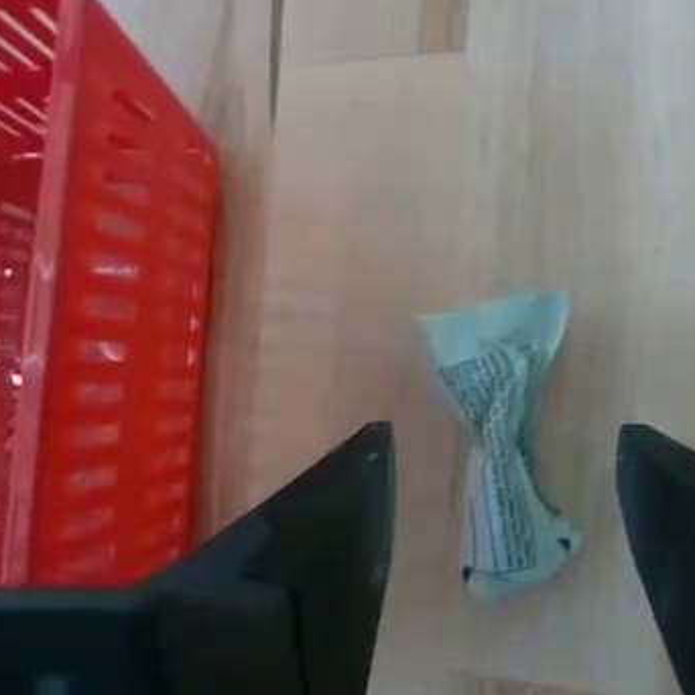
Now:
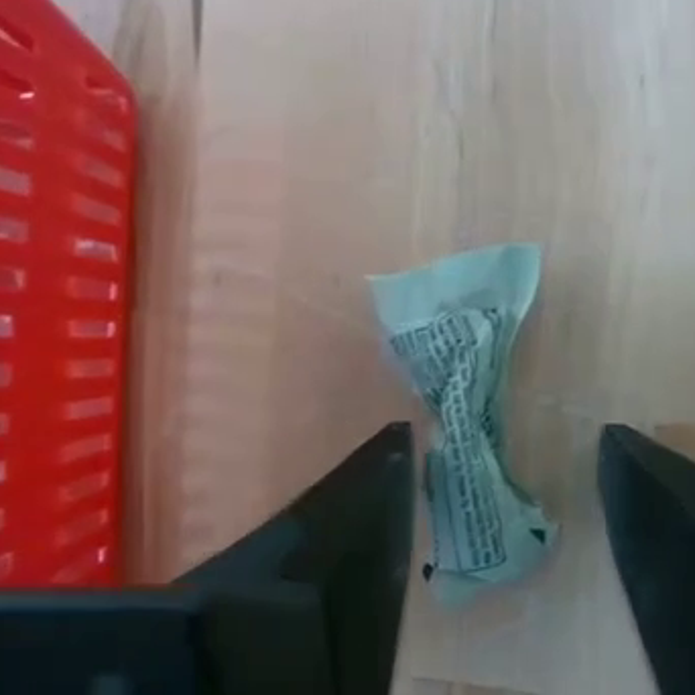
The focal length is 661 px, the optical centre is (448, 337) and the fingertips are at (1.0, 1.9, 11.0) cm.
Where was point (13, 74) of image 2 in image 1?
[135, 142]
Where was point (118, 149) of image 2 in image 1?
[203, 199]
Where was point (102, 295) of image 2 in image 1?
[187, 326]
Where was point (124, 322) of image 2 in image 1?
[202, 349]
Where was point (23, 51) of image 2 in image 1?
[144, 123]
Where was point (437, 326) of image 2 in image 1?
[481, 359]
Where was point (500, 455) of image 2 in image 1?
[533, 472]
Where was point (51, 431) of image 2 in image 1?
[148, 444]
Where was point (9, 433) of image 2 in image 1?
[118, 445]
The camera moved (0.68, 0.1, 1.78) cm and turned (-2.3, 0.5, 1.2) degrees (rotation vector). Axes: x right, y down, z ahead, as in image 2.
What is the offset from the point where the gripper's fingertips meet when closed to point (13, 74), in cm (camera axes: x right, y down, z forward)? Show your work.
Same point in image 1: (135, 142)
Lens distortion: small
Without the rotation = (135, 142) rotated by (2.3, -0.5, -1.2) degrees = (120, 119)
Shift in x = 120 − 13 = 107 px
Pixels from centre = 120 − 448 = -328 px
Depth = (focal length × move right − pixels from centre × move ahead) / shift = (661 × 0.68 − (-328) × 1.78) / 107 = (449.48 − (-583.84)) / 107 = 1033.32 / 107 = 9.7 cm
Right of the camera = (x − centre x) × depth / focal length = (13 − 448) × 9.7 / 661 = -6.4 cm
Down from the camera = (y − centre y) × depth / focal length = (74 − 337) × 9.7 / 661 = -3.9 cm
From the fingertips = (right, down, depth) − fingertips = (-6.4, -3.9, 9.7) − (1.0, 1.9, 11.0) = (-7.4, -5.8, -1.3) cm
Between the fingers? no
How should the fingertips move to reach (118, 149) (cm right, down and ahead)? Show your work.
Same point in image 1: (203, 199)
Lens distortion: small
Without the rotation = (203, 199) rotated by (2.3, -0.5, -1.2) degrees = (191, 176)
Shift in x = 191 − 118 = 73 px
Pixels from centre = 191 − 448 = -257 px
Depth = (focal length × move right − pixels from centre × move ahead) / shift = (661 × 0.68 − (-257) × 1.78) / 73 = (449.48 − (-457.46)) / 73 = 906.94 / 73 = 12.4 cm
Right of the camera = (x − centre x) × depth / focal length = (118 − 448) × 12.4 / 661 = -6.2 cm
Down from the camera = (y − centre y) × depth / focal length = (149 − 337) × 12.4 / 661 = -3.5 cm
From the fingertips = (right, down, depth) − fingertips = (-6.2, -3.5, 12.4) − (1.0, 1.9, 11.0) = (-7.2, -5.4, 1.4) cm
Between the fingers? no
